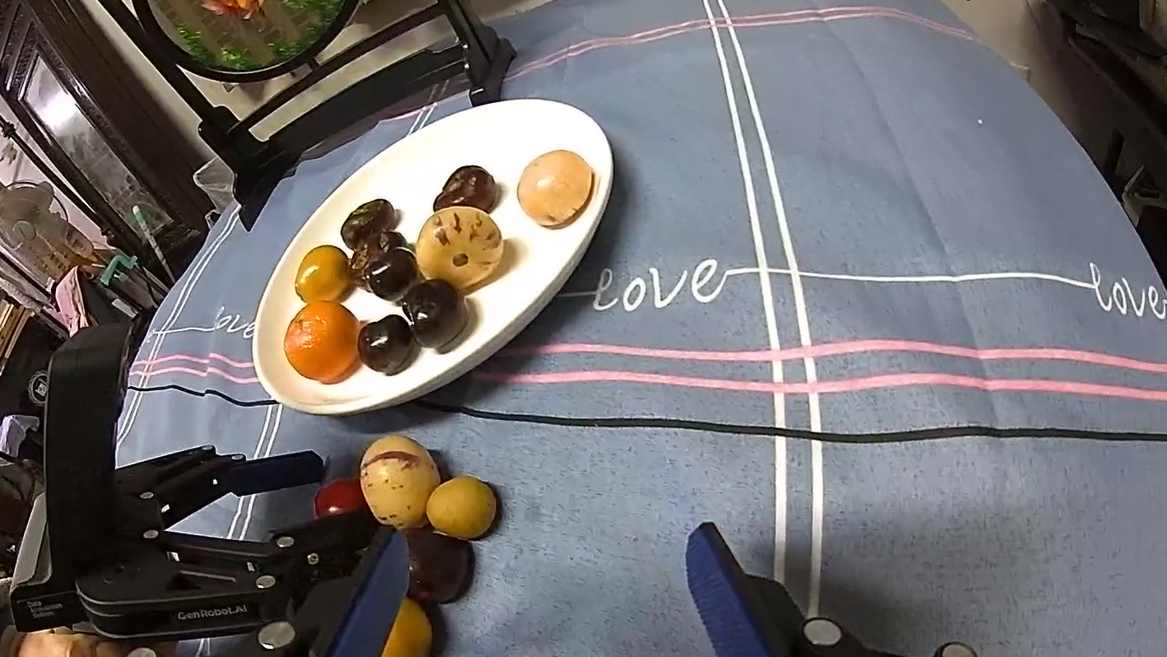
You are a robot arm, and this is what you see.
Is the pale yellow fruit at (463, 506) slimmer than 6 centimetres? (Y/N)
Y.
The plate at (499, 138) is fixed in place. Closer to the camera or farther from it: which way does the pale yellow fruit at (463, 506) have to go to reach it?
Farther.
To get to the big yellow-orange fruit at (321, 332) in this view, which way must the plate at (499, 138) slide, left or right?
Left.
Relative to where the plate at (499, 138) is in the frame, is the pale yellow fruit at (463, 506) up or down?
Down.
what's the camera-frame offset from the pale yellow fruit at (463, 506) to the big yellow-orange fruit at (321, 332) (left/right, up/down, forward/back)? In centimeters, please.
Left 9.1 centimetres, then up 8.0 centimetres, then forward 6.0 centimetres.
